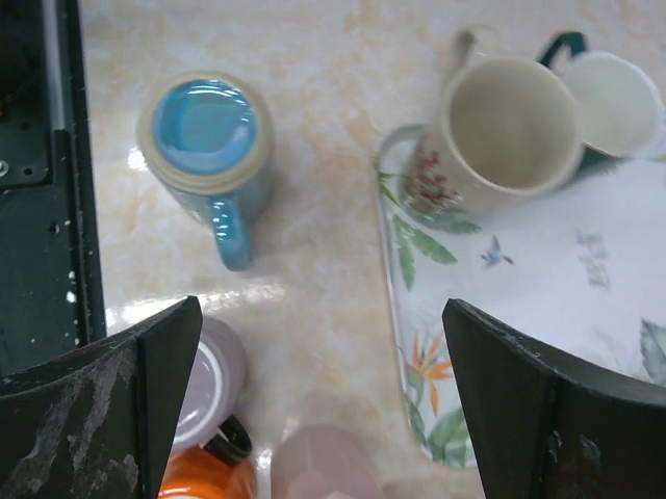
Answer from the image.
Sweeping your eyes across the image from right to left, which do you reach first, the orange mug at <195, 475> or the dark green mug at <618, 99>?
the dark green mug
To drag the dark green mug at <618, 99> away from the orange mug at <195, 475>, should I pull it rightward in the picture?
yes
